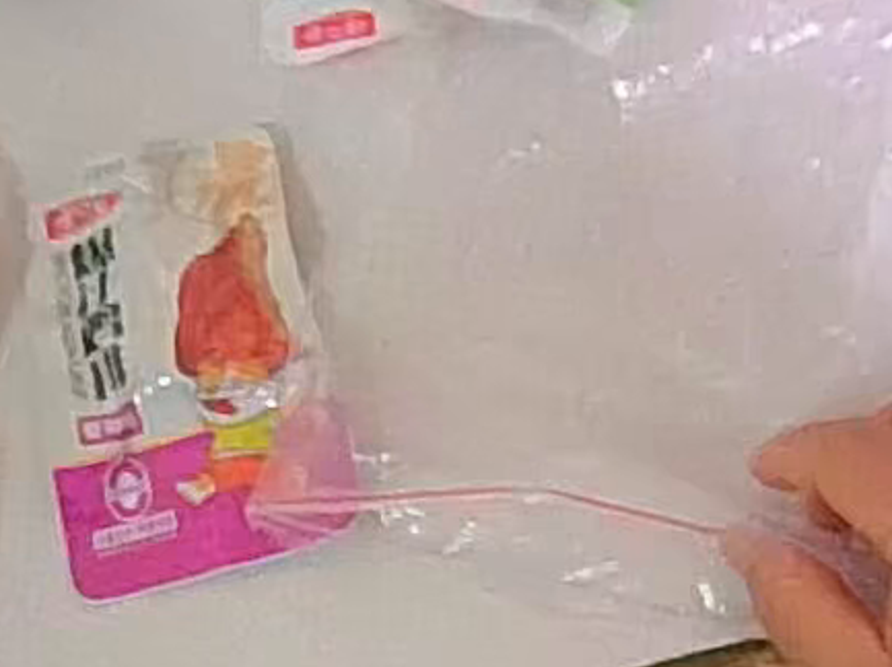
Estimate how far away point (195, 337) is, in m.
0.37
